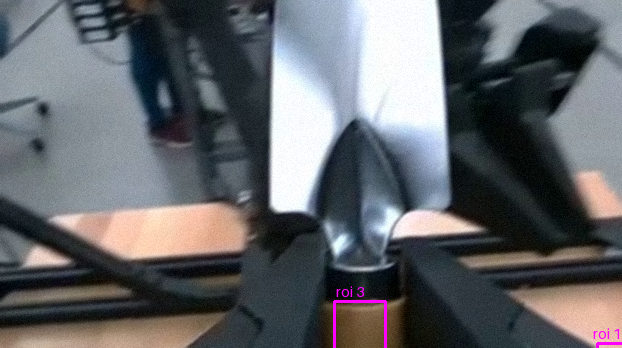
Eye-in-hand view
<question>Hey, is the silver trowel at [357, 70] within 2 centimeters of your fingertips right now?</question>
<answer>no</answer>
